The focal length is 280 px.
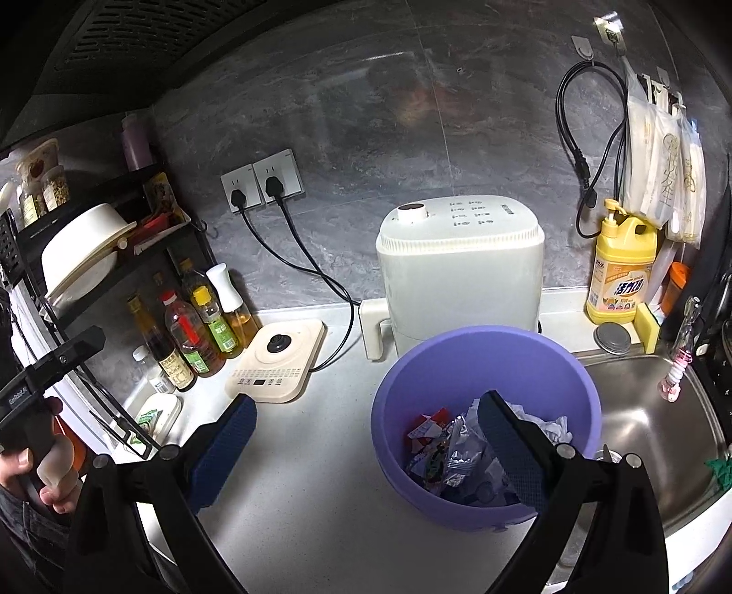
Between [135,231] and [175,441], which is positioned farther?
[175,441]

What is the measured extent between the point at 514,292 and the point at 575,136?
0.340 m

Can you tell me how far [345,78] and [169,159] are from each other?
444mm

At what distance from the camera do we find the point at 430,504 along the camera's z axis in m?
0.149

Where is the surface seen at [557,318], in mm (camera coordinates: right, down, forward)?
(389, 10, 475)

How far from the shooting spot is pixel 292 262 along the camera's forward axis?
573 mm

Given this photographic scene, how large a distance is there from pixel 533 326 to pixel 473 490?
0.204m

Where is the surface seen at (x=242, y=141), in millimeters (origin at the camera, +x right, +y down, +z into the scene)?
(-238, -331, 430)

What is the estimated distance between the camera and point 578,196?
0.363 meters

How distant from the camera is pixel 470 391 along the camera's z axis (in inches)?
11.90

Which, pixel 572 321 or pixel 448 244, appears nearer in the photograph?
pixel 448 244

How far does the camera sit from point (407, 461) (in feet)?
0.820

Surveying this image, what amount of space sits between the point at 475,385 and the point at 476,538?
0.188 m

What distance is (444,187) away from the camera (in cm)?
42.5

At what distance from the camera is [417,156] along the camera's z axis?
406 millimetres

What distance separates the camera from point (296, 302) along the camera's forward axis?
634mm

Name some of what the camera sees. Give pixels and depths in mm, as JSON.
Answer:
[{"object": "cooker", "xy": [274, 366], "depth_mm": 519}, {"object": "air fryer", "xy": [457, 265], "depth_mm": 262}, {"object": "bottles", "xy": [196, 329], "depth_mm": 539}, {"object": "bin", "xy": [488, 373], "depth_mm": 286}, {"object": "trash", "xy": [457, 453], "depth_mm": 214}, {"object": "counter", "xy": [320, 480], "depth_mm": 334}]

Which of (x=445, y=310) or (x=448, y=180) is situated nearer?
(x=445, y=310)
